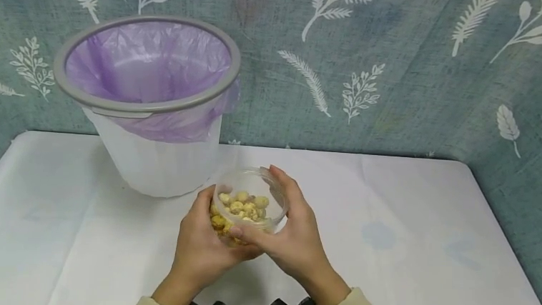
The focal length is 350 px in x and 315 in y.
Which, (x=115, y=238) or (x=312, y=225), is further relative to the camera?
(x=115, y=238)

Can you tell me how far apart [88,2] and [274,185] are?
44.6 centimetres

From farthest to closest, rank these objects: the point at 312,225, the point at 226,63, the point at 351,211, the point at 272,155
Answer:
the point at 272,155 → the point at 351,211 → the point at 226,63 → the point at 312,225

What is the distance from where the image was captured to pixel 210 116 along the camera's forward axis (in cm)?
48.6

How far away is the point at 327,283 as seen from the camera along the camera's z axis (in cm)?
41.0

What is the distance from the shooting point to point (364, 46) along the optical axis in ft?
2.039

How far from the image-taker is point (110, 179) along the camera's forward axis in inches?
26.40

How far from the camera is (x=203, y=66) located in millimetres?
550

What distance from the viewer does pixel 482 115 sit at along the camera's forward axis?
2.384 ft

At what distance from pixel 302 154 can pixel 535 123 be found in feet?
1.392

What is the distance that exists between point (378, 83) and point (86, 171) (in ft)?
2.004

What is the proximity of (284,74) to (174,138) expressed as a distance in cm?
30.4

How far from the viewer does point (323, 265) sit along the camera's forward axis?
423 millimetres

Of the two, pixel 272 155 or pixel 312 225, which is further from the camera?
pixel 272 155

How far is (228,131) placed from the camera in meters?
0.768

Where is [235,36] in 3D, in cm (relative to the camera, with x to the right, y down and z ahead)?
(-6.4, -23.4, 61.0)

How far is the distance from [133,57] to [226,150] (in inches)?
11.97

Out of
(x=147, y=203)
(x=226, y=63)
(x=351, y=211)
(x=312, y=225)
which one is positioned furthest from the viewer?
(x=351, y=211)

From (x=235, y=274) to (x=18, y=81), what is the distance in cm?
57.7

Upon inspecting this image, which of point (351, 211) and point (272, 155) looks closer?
point (351, 211)

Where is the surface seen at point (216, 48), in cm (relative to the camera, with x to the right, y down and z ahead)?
(-8.8, -18.7, 54.1)

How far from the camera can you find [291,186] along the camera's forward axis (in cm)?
45.6

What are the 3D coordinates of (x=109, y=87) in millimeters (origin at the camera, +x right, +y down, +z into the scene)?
(-269, -120, 551)
